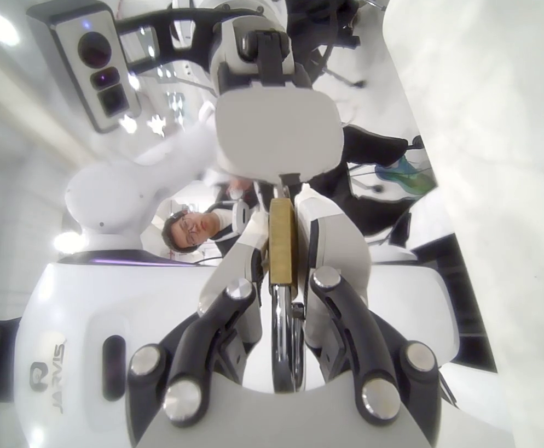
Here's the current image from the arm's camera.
how far away is the surface at (229, 16) from the silver shackle seen at (285, 337) 0.214 meters
how far away is the surface at (279, 265) from the surface at (536, 231) 0.239 meters
how far away is the surface at (352, 22) from the surface at (381, 122) 0.695 meters
how far away is the surface at (120, 314) from the surface at (365, 30) 2.085 meters
For the surface at (279, 265) and the surface at (365, 30), which is farther from the camera? the surface at (365, 30)
Is the surface at (352, 22) at a shallower depth than the silver shackle seen at (285, 337)? no
